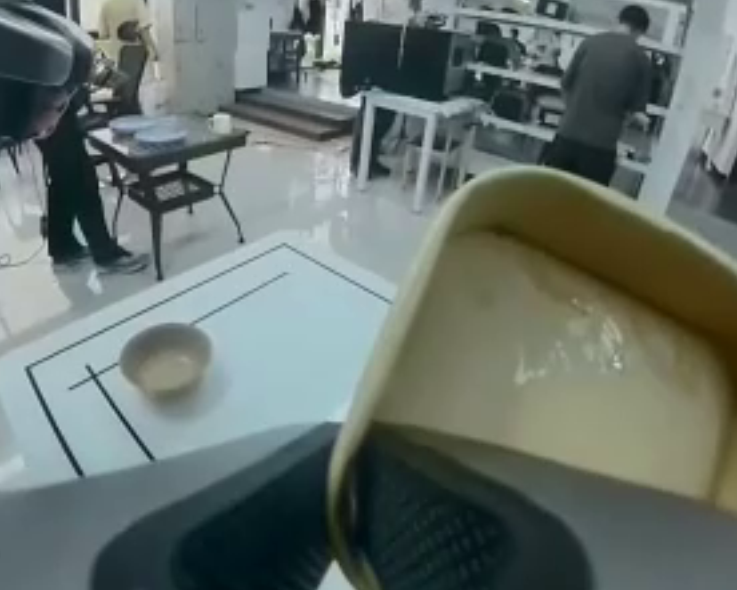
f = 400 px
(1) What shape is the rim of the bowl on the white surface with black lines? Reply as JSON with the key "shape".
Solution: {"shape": "round"}
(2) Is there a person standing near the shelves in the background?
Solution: Yes, a person with dark hair is standing by the shelves.
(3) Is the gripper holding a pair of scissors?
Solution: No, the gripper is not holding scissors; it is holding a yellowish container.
(4) Can you measure the spot at (142, 145) to the spot seen at (164, 356)? (Unit: cm) Just the number.
Solution: 151
